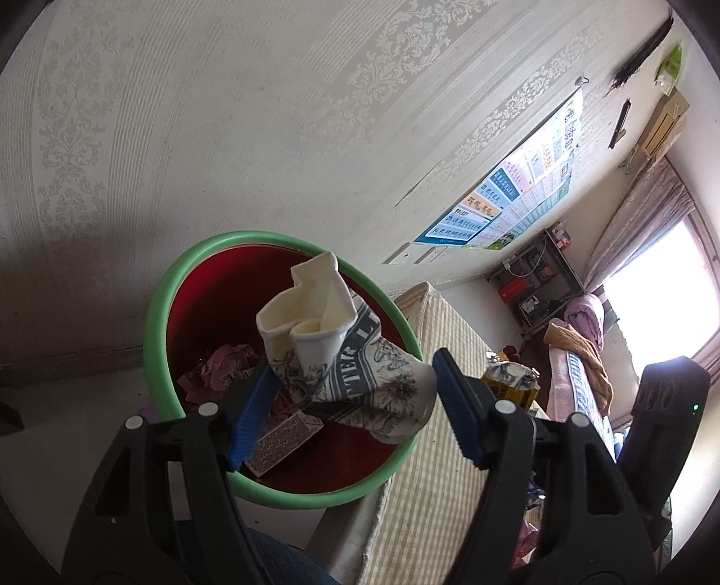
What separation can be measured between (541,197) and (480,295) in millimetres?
1129

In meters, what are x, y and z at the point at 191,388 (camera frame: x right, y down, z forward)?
(-0.203, 0.129, 0.276)

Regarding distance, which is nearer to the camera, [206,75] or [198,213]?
[206,75]

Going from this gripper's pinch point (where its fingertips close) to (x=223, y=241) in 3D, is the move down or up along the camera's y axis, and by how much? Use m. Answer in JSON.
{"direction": "up", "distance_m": 0.068}

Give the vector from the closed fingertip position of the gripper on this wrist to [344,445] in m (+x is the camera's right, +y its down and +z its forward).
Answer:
(-0.014, 0.141, 0.130)

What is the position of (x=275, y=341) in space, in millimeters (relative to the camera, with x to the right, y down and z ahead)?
(-31, 22, 100)

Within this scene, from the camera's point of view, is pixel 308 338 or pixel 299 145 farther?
pixel 299 145

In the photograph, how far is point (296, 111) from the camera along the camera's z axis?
22.0cm

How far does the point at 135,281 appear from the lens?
0.282 metres

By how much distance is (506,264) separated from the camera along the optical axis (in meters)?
2.217

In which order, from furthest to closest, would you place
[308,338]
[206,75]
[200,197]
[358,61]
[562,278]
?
1. [562,278]
2. [200,197]
3. [358,61]
4. [206,75]
5. [308,338]

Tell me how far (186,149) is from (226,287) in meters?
0.146

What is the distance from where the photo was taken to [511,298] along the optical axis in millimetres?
2333

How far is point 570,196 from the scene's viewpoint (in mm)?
1400

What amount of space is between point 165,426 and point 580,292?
282.5 centimetres

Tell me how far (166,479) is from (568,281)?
9.559 feet

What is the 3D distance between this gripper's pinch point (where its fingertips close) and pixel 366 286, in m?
0.174

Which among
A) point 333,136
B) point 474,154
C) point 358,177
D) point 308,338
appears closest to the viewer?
point 308,338

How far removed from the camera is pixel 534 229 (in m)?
1.710

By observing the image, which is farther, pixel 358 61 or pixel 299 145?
pixel 299 145

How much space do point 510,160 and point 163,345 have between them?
27.07 inches

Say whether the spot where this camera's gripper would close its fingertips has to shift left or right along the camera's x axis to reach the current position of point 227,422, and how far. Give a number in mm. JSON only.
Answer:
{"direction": "left", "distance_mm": 41}

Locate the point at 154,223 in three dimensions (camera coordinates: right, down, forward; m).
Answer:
(-0.220, -0.063, 0.235)

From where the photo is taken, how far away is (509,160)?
0.523 meters

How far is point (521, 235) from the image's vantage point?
156.4 cm

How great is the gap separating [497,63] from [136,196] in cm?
45.2

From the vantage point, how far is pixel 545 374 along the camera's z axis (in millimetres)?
1426
